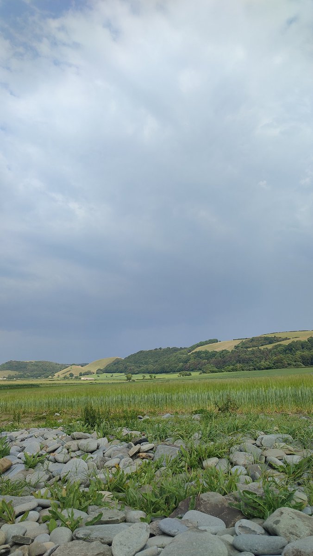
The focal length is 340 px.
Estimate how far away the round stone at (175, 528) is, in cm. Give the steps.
Edges: (158, 527), (187, 527)
Real size ≈ 35.3 cm
Size in the image = 187 − 158 = 29 px
Distance = focal length × real size ÷ size in the image = 340 × 35.3 ÷ 29 = 413.9 cm
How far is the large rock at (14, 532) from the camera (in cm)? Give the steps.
Edges: (0, 530), (26, 530)
Real size ≈ 34.5 cm
Size in the image = 26 − 0 = 26 px
Distance = focal length × real size ÷ size in the image = 340 × 34.5 ÷ 26 = 451.2 cm
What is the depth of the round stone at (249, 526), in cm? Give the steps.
Edges: (234, 530), (265, 530)
Real size ≈ 34.9 cm
Size in the image = 265 − 234 = 31 px
Distance = focal length × real size ÷ size in the image = 340 × 34.9 ÷ 31 = 382.8 cm
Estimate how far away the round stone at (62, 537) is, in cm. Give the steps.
Edges: (49, 536), (72, 536)
Real size ≈ 28.4 cm
Size in the image = 72 − 49 = 23 px
Distance = focal length × real size ÷ size in the image = 340 × 28.4 ÷ 23 = 419.8 cm
